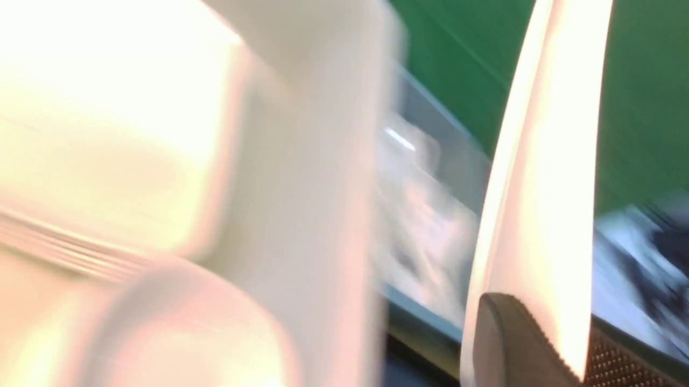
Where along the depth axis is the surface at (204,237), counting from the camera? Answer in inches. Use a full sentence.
From where the picture was taken, the surface at (204,237) is about 13.4 in away.
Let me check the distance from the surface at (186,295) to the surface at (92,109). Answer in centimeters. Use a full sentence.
The real-world distance between the surface at (186,295) and the surface at (92,109) is approximately 15.2 cm.
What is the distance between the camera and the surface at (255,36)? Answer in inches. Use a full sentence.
From where the picture was taken, the surface at (255,36) is about 17.8 in away.
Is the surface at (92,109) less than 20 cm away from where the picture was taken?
No
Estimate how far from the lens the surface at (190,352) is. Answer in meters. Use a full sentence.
The camera sees the surface at (190,352) at a depth of 0.274 m.
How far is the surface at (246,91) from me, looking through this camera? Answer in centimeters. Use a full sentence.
From the lens, the surface at (246,91) is about 41.8 cm away.
